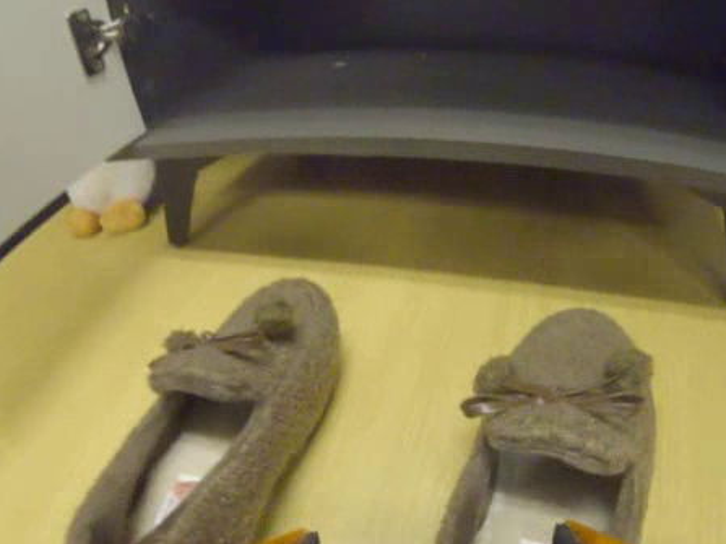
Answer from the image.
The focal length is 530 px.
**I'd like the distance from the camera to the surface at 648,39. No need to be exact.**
Roughly 433 mm.

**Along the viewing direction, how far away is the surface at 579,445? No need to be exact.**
177 mm from the camera.

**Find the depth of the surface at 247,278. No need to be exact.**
About 412 mm.

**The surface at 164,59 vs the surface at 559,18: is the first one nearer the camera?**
Yes

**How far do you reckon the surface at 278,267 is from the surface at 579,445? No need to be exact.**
Around 296 mm.

